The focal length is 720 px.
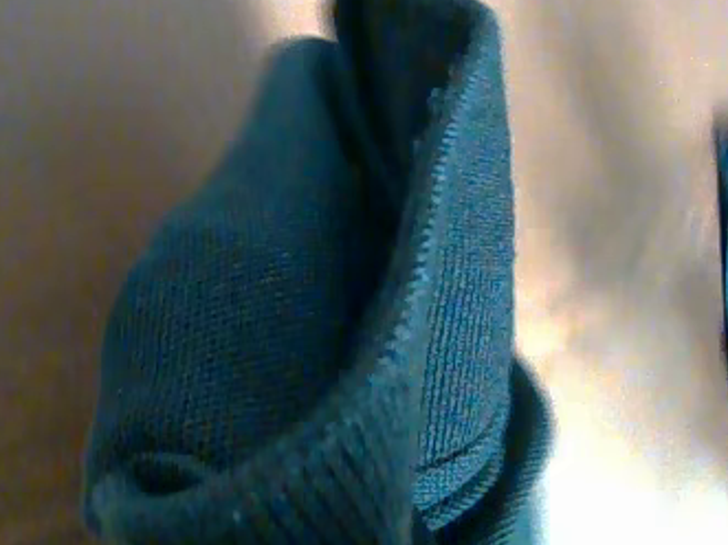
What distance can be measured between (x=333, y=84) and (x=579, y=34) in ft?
0.985

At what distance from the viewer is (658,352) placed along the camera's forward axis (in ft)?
1.510

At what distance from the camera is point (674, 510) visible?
0.460 metres

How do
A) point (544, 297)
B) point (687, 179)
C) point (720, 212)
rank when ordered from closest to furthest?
point (544, 297) → point (687, 179) → point (720, 212)

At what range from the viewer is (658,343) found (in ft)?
1.513

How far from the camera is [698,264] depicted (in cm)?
53.7

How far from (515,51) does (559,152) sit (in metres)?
0.060

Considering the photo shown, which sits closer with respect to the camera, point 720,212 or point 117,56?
point 117,56

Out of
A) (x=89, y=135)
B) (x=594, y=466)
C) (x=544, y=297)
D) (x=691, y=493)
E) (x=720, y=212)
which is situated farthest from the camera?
(x=720, y=212)

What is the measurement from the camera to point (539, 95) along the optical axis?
1.177 ft

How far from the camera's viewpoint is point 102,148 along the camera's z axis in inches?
6.77

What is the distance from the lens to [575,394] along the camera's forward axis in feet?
1.200

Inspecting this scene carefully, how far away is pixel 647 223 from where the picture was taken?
46.0 cm

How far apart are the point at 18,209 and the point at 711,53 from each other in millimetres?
605

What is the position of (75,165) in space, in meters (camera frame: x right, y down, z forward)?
(-0.069, -0.026, 0.166)

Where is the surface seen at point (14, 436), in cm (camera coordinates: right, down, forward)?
(-7.7, 3.6, 15.1)

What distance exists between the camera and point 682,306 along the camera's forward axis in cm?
50.0

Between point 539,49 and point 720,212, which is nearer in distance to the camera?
point 539,49

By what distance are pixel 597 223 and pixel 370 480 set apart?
356 mm

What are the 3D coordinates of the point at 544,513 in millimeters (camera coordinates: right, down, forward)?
(81, 109, 332)

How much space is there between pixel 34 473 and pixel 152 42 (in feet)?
0.367

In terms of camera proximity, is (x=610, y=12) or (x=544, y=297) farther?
(x=610, y=12)

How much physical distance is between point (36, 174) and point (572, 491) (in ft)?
0.964
